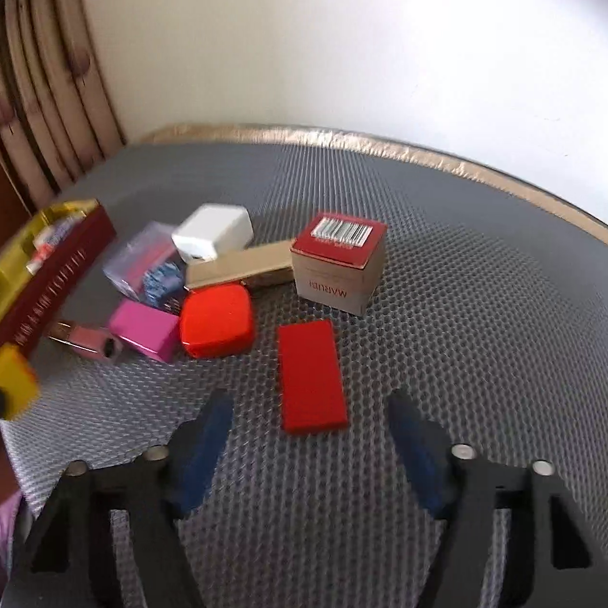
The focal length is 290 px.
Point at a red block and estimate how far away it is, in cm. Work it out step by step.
Location: (310, 373)
Opposite edges: (281, 381), (339, 373)
Apparent span = √((339 − 281)² + (381 − 373)²) = 59 px
Actual span ≈ 2.9 cm
Depth = focal length × actual span / apparent span = 290 × 2.9 / 59 = 14.3 cm
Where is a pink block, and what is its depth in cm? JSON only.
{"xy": [149, 330], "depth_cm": 16.1}
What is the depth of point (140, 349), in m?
0.161
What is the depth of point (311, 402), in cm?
13.2
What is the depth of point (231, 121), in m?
0.486
